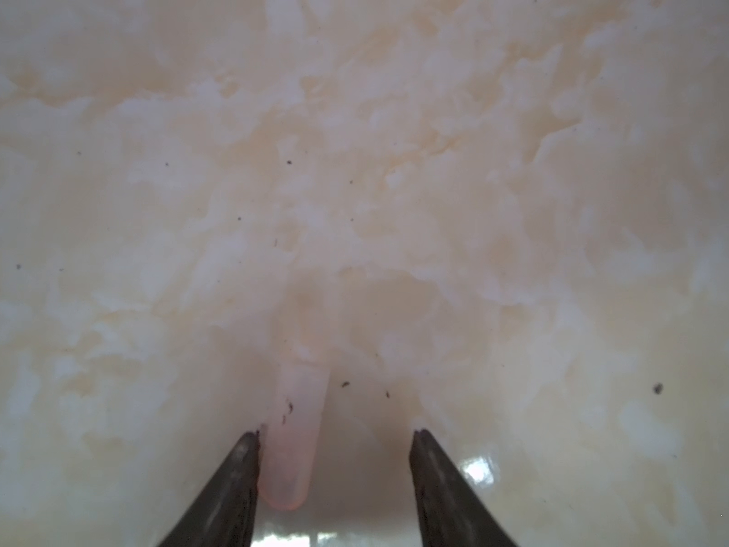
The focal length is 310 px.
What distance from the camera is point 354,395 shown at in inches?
4.02

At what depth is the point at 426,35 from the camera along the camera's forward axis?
114 mm

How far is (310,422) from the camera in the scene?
9.9 cm

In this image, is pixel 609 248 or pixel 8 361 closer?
pixel 8 361

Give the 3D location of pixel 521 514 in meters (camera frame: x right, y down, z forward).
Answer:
(0.053, 0.077, 0.110)

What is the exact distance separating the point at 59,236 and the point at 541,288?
163mm

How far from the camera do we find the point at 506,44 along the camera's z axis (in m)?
0.119

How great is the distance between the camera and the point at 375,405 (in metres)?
0.103

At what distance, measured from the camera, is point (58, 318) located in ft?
0.285

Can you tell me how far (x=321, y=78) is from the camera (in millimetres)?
106

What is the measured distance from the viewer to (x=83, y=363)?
8.7cm

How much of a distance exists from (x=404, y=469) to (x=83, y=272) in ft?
0.395

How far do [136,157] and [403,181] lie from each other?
89 millimetres

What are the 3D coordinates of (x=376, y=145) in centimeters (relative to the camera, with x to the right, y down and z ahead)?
(0.3, -4.2, 10.8)

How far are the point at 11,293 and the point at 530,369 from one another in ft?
0.564

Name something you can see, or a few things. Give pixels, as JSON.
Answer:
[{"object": "clear pinkish pen cap", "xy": [292, 441]}]

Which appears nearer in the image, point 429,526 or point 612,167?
point 429,526
